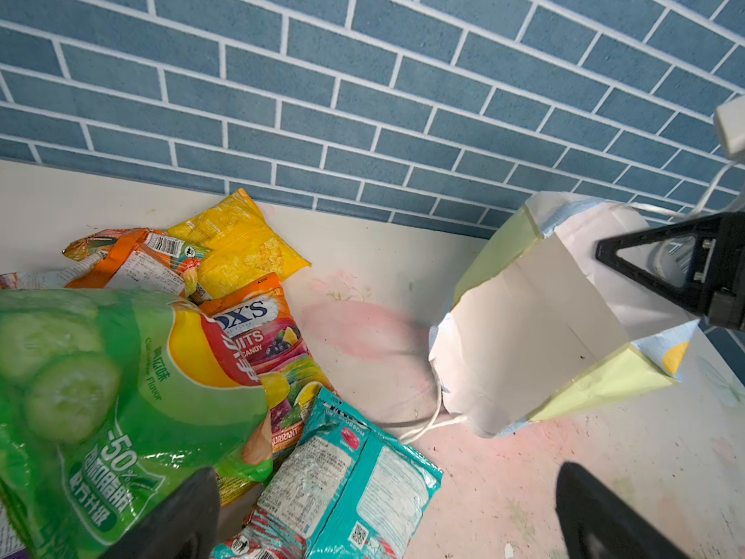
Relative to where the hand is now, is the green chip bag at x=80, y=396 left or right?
Left.

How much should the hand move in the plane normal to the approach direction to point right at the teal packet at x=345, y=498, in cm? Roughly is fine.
3 centimetres to the left and 16 centimetres down.

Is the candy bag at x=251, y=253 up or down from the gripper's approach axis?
Down.

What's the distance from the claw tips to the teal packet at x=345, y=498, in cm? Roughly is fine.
About 19 centimetres.

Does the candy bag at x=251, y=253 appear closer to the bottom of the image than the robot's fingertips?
No.

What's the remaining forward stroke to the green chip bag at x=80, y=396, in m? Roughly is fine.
About 0.06 metres.

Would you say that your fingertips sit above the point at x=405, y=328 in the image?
No.

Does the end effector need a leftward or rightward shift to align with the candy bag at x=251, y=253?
Left.

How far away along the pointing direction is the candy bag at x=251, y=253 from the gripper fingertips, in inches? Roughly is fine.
About 11 inches.

